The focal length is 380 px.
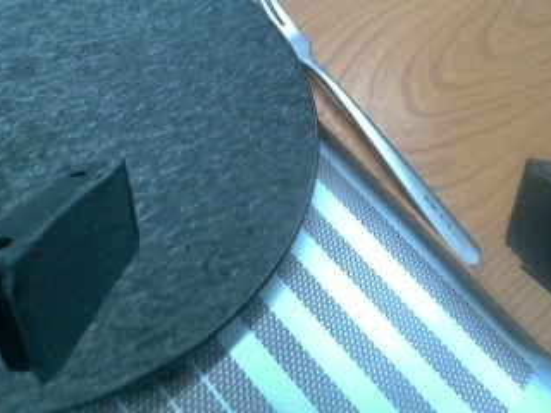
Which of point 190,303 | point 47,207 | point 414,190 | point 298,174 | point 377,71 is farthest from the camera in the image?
point 377,71

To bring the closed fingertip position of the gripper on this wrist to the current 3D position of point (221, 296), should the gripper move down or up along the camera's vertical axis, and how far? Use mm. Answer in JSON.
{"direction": "down", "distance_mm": 35}

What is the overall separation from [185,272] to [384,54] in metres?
0.16

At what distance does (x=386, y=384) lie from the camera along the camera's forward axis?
14.4 centimetres

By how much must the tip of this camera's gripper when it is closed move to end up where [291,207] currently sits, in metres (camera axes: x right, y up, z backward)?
(-0.005, -0.005, -0.037)

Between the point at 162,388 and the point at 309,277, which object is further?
the point at 309,277

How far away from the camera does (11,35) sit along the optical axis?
0.17 metres

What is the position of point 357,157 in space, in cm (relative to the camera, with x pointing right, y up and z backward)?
(3.9, 2.3, -17.7)

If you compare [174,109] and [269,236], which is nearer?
[269,236]

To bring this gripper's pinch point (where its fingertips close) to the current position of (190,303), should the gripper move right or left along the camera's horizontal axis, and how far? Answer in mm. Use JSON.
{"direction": "left", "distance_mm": 40}

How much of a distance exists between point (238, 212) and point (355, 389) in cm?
8.2

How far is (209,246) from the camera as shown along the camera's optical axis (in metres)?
0.14

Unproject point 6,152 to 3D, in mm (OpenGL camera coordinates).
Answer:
(-105, 21, -151)

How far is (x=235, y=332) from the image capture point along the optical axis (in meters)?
0.14

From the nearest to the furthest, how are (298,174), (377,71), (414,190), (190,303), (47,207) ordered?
1. (47,207)
2. (190,303)
3. (298,174)
4. (414,190)
5. (377,71)

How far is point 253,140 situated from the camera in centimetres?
15.9

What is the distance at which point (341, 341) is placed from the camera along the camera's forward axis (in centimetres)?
14.8

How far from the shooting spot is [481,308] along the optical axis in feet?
0.53

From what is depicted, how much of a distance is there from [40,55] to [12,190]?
67 millimetres

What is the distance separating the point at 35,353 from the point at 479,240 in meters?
0.17

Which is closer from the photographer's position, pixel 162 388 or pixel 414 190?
pixel 162 388

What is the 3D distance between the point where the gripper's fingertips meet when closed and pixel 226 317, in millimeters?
52

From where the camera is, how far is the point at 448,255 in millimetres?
163

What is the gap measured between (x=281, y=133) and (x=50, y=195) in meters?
0.10

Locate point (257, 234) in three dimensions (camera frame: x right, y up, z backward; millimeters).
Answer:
(-6, -11, -140)

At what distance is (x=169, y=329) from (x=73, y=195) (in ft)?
0.23

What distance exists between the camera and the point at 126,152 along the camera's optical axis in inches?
6.19
